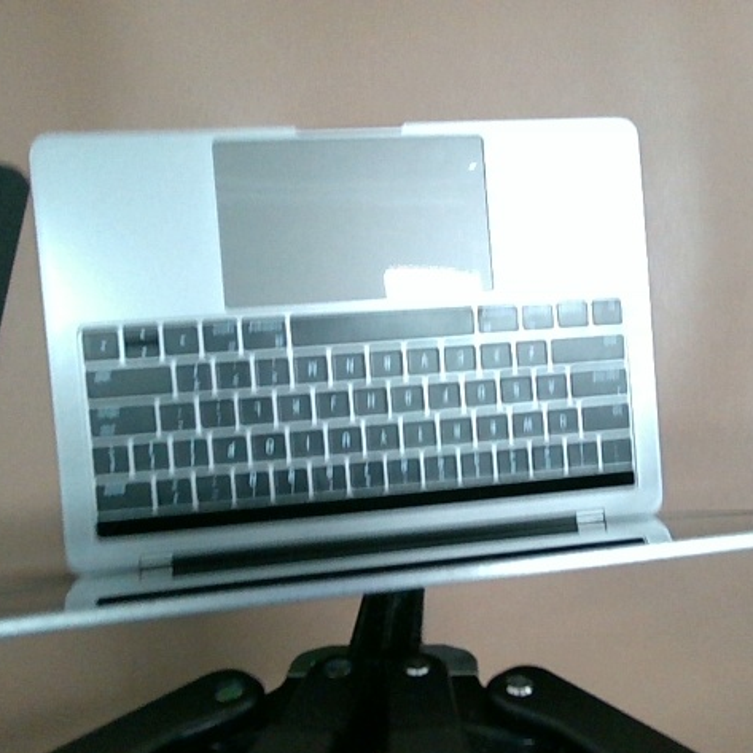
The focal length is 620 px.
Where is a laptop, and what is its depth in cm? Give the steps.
Position in the image: (344, 349)
Endpoints: (49, 358), (652, 340)
Span in pixels = sqrt((652 - 49)**2 + (358 - 340)**2) = 603 px
Physical span ~ 30.4 cm
Distance = focal length * physical span / span in pixels = 620 * 30.4 / 603 = 31.3 cm
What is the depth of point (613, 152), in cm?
32.6
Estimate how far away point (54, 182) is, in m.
0.29
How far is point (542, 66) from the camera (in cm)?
32.6
